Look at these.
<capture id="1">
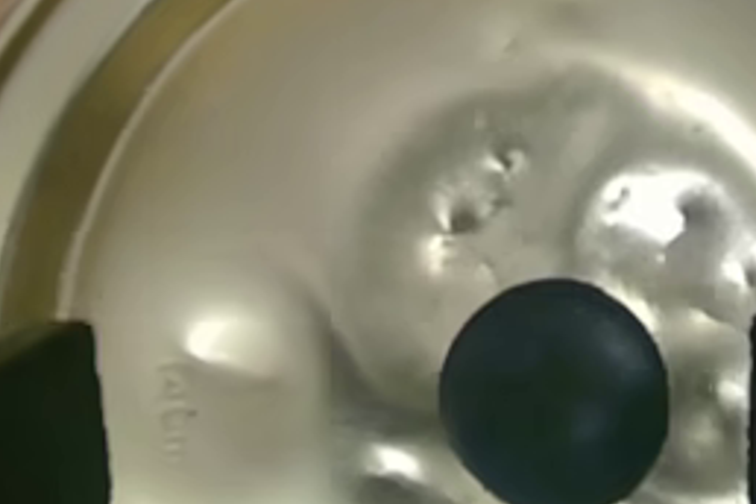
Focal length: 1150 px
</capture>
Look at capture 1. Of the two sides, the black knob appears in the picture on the right.
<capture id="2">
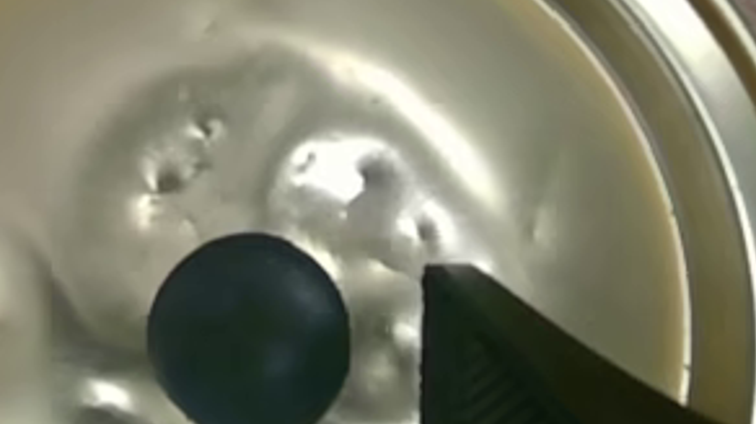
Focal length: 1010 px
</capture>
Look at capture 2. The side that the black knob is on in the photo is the left.
